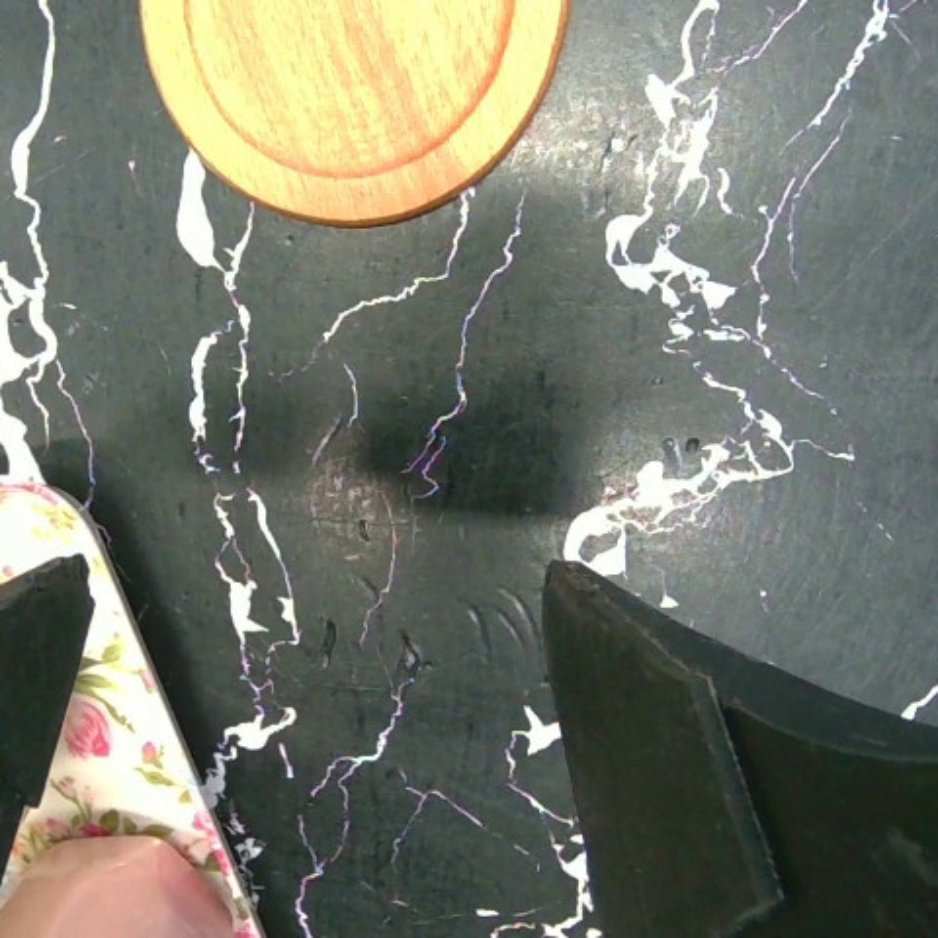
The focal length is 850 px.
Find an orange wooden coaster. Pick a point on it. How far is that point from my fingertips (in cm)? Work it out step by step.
Where the fingertips would meet: at (308, 578), depth ≈ 14.9 cm
Orange wooden coaster: at (348, 102), depth ≈ 18.1 cm
Ahead = object depth - fingertip depth = 18.1 - 14.9 = 3.2 cm
Right of the fingertips ≈ 0.7 cm
Down from the fingertips ≈ -9.8 cm
Distance = √(ahead² + right² + down²) = √(3.2² + 0.7² + (-9.8)²) = 10.3 cm
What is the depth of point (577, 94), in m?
0.180
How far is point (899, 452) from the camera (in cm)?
19.2
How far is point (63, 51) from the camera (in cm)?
19.3
